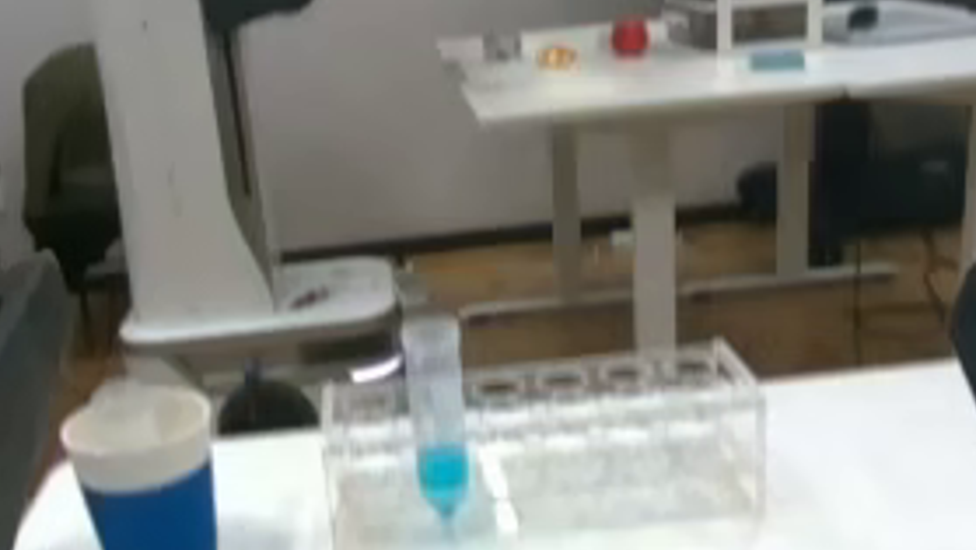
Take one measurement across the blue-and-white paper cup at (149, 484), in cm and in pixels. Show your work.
Physical span: about 6.4 cm
Endpoints: (81, 488), (210, 481)
Apparent span = sqrt((210 - 81)^2 + (488 - 481)^2) = 129 px
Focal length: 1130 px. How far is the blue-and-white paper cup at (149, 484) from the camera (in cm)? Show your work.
Depth = focal length * physical span / apparent span = 1130 * 6.4 / 129 = 56.1 cm
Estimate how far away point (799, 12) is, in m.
2.179
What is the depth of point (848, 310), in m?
2.831
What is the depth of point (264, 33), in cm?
339.4
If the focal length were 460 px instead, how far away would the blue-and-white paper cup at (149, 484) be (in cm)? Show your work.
Depth = focal length * physical span / apparent span = 460 * 6.4 / 129 = 22.8 cm
